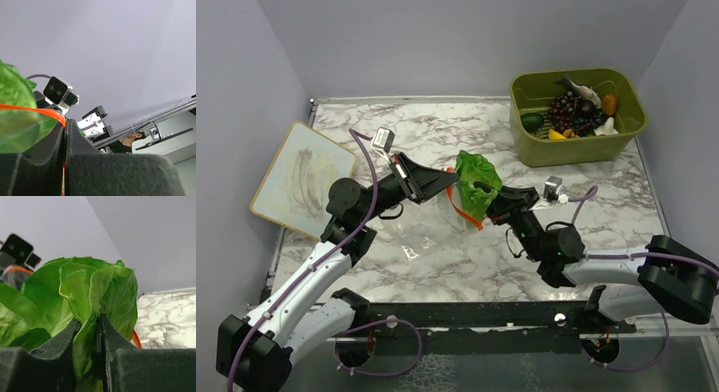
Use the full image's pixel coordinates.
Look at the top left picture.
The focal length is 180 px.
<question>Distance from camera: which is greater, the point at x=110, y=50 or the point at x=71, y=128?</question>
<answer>The point at x=110, y=50 is the farther one.</answer>
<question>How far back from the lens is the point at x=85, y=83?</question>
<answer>31.4 inches.</answer>
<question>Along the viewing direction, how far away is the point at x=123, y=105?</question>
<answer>34.1 inches from the camera.</answer>
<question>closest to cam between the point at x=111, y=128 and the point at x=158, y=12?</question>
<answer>The point at x=111, y=128 sits closer.</answer>
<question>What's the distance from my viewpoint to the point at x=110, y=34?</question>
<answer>29.5 inches.</answer>
